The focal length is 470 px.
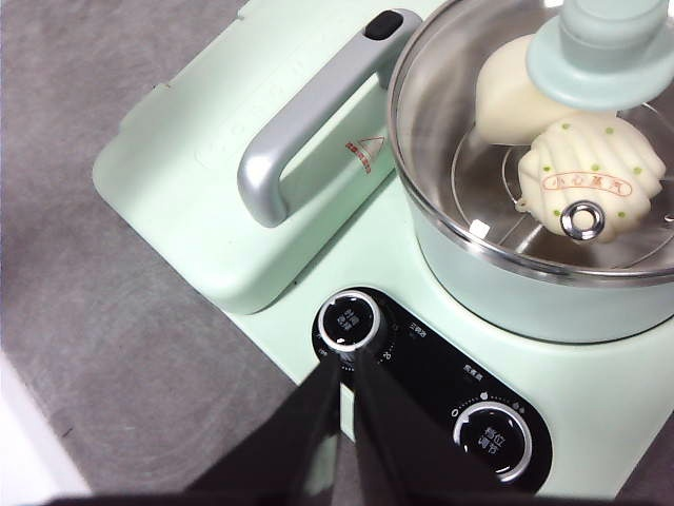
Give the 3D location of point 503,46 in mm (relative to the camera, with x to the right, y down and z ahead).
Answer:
(76, -98, 228)

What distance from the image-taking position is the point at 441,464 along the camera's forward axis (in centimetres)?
7.2

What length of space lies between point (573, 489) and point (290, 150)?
7.89 inches

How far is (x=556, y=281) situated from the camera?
165mm

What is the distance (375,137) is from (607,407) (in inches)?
7.01

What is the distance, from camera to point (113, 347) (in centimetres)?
35.7

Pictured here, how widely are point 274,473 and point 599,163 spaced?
18.1 centimetres

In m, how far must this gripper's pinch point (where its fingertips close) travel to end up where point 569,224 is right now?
0.122

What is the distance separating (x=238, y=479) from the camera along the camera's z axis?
69 millimetres

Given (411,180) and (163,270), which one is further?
(163,270)

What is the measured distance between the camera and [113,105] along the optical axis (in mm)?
480

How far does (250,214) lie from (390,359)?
0.111 metres

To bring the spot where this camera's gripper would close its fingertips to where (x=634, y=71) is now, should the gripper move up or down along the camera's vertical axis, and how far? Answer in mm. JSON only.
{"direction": "up", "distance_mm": 89}

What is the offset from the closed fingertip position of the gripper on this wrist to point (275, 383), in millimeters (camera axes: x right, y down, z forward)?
(-47, 58, 192)

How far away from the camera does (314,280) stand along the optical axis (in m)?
0.278

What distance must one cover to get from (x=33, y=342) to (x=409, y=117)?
1.140 feet

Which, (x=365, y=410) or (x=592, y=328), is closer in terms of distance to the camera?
(x=365, y=410)

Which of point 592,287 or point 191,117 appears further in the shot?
point 191,117

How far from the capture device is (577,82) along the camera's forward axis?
16.5cm

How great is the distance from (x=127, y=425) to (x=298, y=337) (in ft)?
0.510

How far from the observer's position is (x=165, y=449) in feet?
1.031

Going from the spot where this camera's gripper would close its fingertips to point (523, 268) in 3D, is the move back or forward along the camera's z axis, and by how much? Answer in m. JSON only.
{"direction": "forward", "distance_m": 0.043}

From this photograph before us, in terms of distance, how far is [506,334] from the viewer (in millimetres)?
240

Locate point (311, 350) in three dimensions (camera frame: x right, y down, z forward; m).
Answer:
(-0.019, 0.055, 0.261)

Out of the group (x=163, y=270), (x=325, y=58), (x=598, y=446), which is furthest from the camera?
(x=163, y=270)

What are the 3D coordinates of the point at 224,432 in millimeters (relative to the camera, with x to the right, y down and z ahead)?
(-78, 118, 309)

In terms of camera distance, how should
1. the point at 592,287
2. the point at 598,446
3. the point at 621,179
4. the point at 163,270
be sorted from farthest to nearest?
the point at 163,270 → the point at 598,446 → the point at 621,179 → the point at 592,287
